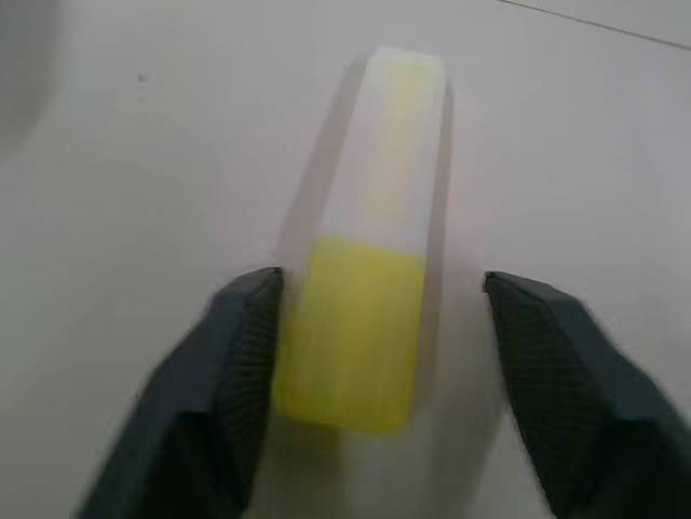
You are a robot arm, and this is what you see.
<question>open gripper how much for the yellow highlighter seen at x=349, y=348?</question>
<answer>2.4 cm</answer>
